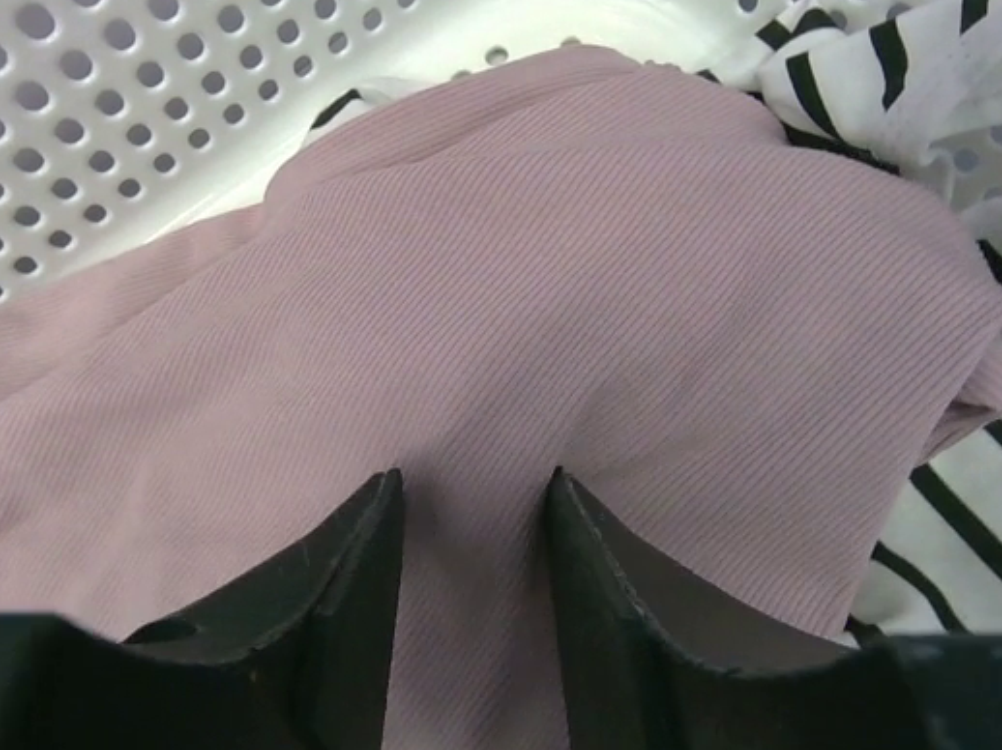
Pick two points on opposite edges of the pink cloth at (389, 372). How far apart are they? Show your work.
Real size ≈ 13.8 cm
Endpoints: (285, 166), (562, 713)
Apparent size = √((562 − 285)² + (713 − 166)²) = 613 px
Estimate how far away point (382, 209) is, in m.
0.17
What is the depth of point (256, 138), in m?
0.20
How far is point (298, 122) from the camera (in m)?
0.20
